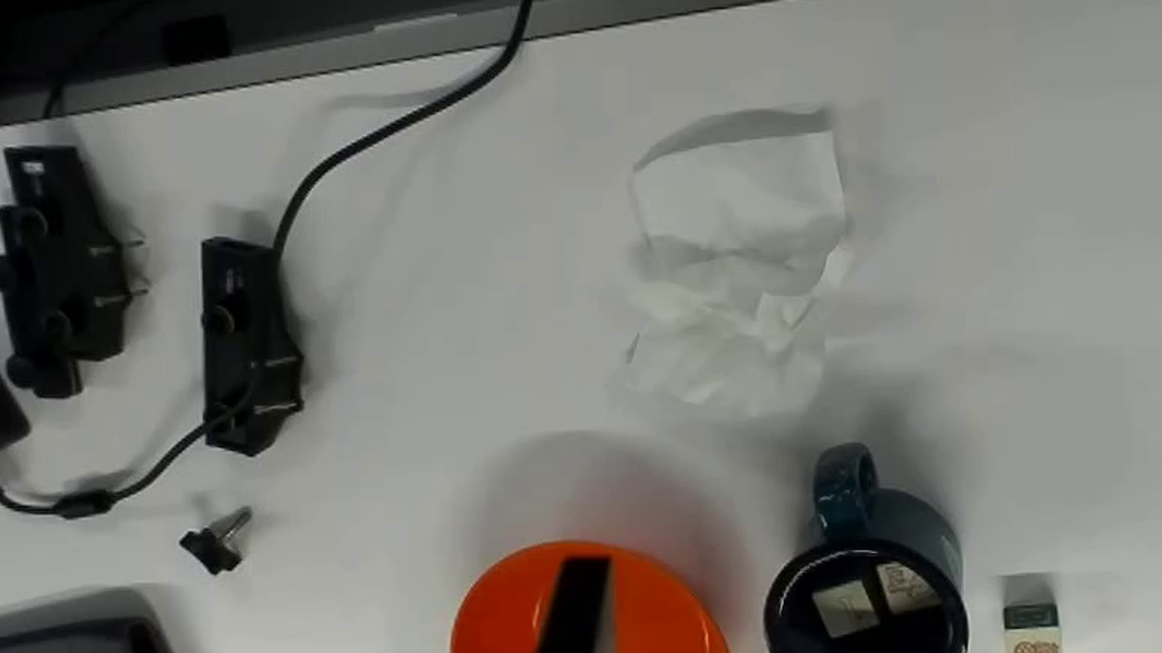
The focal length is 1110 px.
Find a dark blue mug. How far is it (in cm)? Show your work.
Position in the image: (863, 602)
Endpoints: (794, 558), (966, 622)
Size in pixels = √((966 - 794)² + (622 - 558)²) = 184 px
Real size ≈ 9.0 cm
Depth = focal length × real size / size in pixels = 1110 × 9.0 / 184 = 54.3 cm
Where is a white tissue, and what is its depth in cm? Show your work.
Position in the image: (742, 201)
Endpoints: (730, 413), (747, 115)
Size in pixels = √((747 - 730)² + (413 - 115)²) = 298 px
Real size ≈ 15.7 cm
Depth = focal length × real size / size in pixels = 1110 × 15.7 / 298 = 58.5 cm
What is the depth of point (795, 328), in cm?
59.1
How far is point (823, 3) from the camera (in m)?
0.54
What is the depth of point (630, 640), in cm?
67.4
